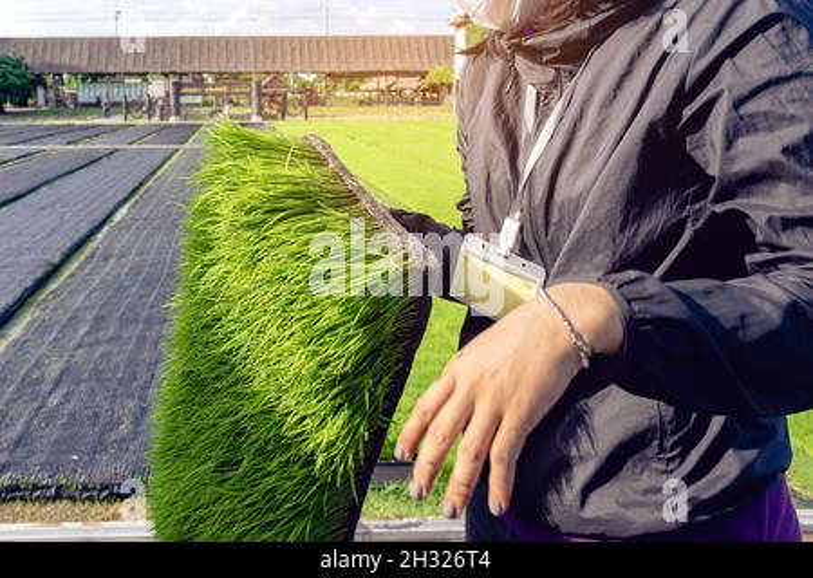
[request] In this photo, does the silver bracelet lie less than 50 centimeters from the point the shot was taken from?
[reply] no
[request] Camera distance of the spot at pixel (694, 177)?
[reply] 122 centimeters
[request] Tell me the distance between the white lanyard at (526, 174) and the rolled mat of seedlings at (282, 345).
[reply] 27 centimeters
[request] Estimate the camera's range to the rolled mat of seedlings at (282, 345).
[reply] 130 centimeters
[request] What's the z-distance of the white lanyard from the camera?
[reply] 130 centimeters
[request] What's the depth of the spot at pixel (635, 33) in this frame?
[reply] 124 centimeters
